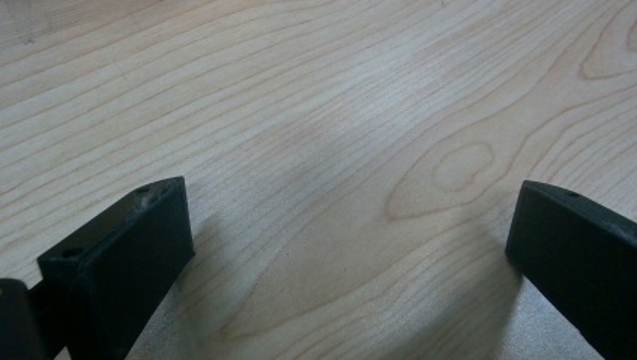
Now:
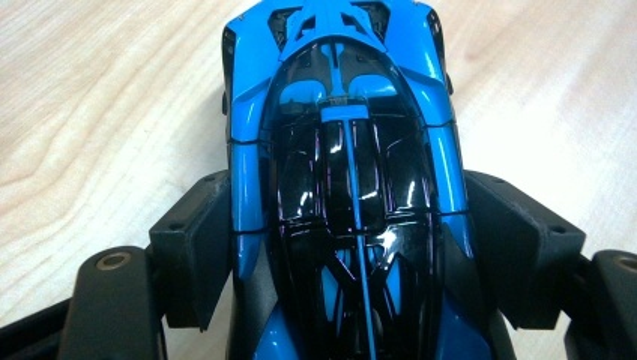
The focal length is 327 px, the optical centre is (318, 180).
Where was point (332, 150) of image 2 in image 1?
out of view
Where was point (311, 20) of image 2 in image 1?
out of view
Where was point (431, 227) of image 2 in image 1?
out of view
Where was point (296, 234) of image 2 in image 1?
out of view
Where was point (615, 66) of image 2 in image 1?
out of view
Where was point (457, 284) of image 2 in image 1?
out of view
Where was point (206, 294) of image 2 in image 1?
on the gripper
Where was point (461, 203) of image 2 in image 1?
out of view
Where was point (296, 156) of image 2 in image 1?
out of view
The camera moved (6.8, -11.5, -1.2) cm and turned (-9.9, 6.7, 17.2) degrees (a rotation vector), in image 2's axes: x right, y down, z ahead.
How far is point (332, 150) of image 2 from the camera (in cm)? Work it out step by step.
In image 1: out of view, so can't triangulate
Depth ≈ 7.8 cm
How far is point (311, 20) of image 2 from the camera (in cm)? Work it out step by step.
In image 1: out of view, so can't triangulate
Depth ≈ 9.3 cm
